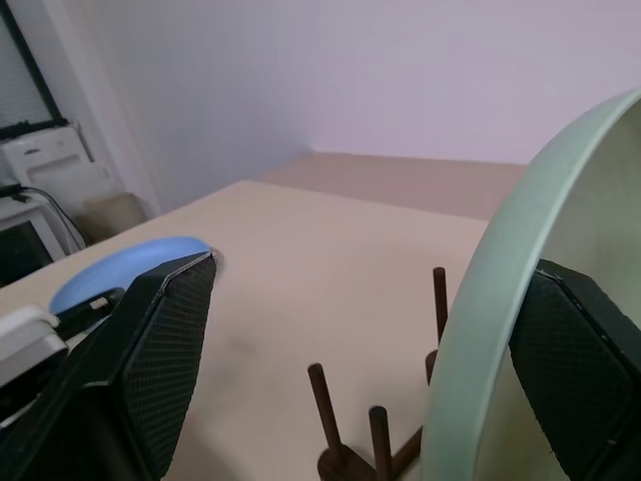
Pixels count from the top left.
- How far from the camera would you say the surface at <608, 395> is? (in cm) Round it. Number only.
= 6
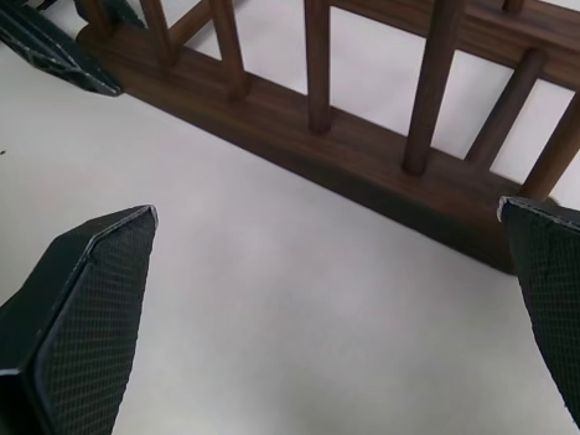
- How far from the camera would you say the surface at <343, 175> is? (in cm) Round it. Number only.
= 18
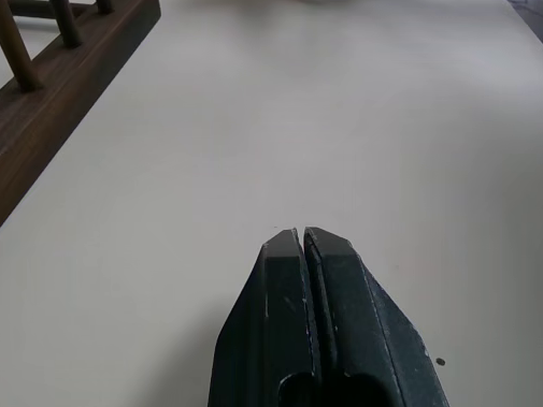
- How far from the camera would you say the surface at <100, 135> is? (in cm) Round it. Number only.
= 18
